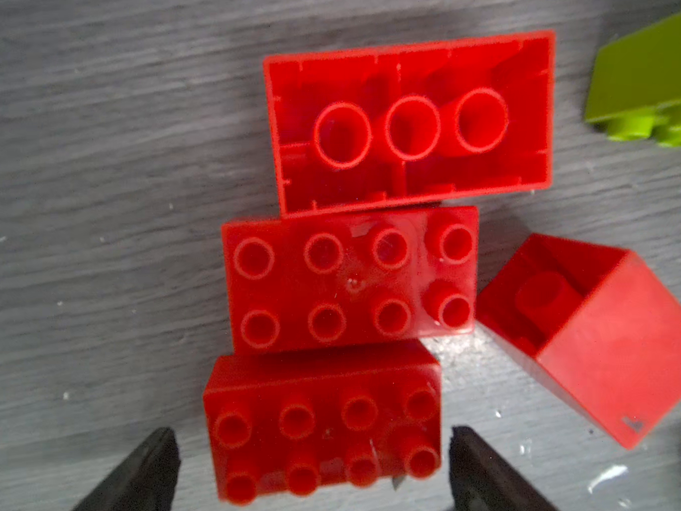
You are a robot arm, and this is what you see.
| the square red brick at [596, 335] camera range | 0.08 metres |
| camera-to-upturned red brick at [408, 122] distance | 0.08 metres |
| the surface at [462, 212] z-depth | 0.08 metres |
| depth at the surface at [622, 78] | 0.10 metres |
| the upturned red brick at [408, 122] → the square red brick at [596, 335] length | 0.06 metres |
